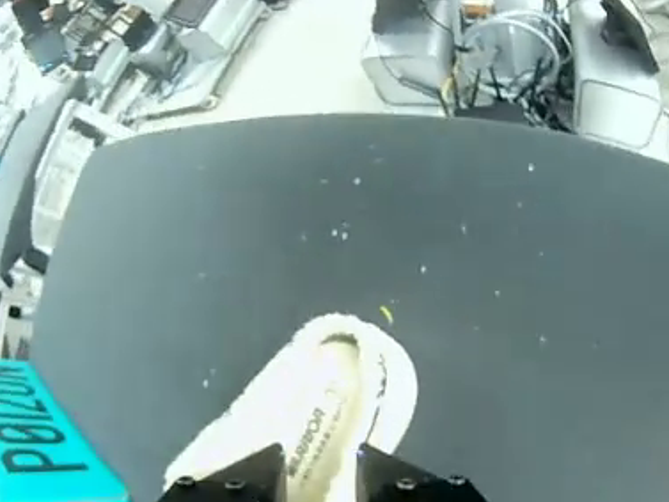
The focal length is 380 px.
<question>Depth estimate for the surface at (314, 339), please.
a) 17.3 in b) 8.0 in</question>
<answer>b) 8.0 in</answer>
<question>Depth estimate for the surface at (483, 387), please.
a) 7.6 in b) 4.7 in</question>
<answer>a) 7.6 in</answer>
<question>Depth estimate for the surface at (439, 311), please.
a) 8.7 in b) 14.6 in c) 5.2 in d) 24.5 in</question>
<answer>a) 8.7 in</answer>
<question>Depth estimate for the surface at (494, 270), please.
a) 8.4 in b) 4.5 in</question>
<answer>a) 8.4 in</answer>
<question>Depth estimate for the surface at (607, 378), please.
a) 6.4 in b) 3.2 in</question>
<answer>a) 6.4 in</answer>
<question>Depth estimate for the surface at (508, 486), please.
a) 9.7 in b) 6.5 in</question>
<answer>b) 6.5 in</answer>
